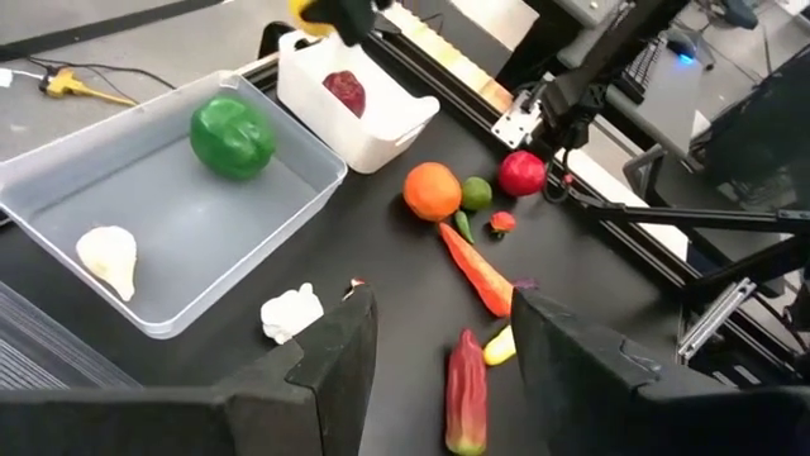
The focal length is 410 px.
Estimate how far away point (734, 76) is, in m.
3.82
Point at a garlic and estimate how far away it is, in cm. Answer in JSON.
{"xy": [105, 246], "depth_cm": 34.8}
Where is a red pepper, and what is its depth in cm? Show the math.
Location: (465, 407)
Opposite edges: (446, 392), (486, 392)
Size in pixels = 486 - 446 = 40 px
Real size ≈ 4.2 cm
Distance from the camera = focal length * real size / size in pixels = 410 * 4.2 / 40 = 43.0 cm
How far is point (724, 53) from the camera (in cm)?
408.1
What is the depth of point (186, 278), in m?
0.40
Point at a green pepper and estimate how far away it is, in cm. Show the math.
Location: (232, 137)
Opposite edges: (205, 163), (257, 111)
Size in pixels = sqrt((257 - 205)^2 + (163 - 111)^2) = 74 px
Real size ≈ 7.8 cm
Distance from the camera = focal length * real size / size in pixels = 410 * 7.8 / 74 = 43.2 cm
